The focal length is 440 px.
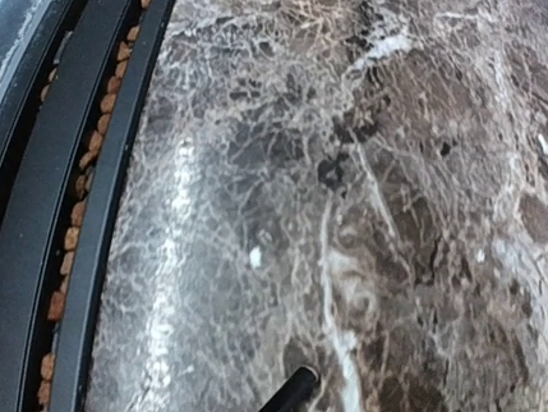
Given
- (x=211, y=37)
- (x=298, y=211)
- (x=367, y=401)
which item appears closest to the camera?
(x=367, y=401)

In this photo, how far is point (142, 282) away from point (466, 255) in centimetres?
9.0

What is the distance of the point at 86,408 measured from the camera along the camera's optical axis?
99 mm

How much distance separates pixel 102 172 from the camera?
128 millimetres

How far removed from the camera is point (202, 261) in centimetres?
11.6

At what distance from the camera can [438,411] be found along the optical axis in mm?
98

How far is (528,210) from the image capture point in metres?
0.120

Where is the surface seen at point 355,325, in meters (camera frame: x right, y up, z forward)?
(0.021, -0.030, 0.108)

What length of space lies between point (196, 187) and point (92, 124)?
47mm

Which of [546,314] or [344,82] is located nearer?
[546,314]

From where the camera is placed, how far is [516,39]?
151mm

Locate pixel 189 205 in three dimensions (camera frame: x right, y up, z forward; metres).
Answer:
(-0.024, 0.000, 0.122)

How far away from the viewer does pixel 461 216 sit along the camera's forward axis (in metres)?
0.120

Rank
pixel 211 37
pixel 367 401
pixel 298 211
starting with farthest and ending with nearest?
pixel 211 37 > pixel 298 211 > pixel 367 401

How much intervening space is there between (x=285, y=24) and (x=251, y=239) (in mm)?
83

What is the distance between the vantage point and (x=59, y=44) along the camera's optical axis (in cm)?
15.6

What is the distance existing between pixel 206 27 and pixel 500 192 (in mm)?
116

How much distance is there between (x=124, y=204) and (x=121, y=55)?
6.4 cm

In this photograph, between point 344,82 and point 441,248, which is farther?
point 344,82

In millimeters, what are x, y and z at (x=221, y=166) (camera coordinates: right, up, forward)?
(-15, 11, 127)

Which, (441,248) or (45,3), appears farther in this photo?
(45,3)

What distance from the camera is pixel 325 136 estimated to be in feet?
0.430

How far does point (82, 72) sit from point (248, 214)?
8.6 centimetres
